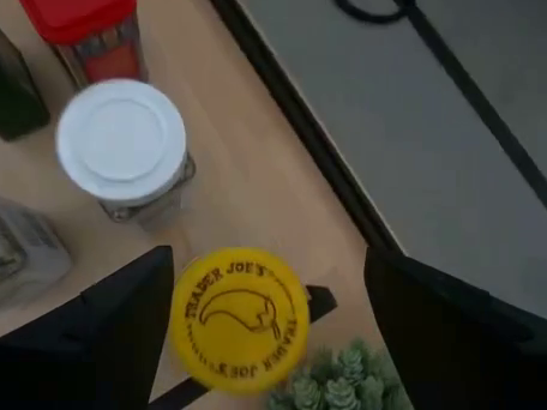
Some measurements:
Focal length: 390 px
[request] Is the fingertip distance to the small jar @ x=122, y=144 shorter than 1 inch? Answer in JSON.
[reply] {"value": false}
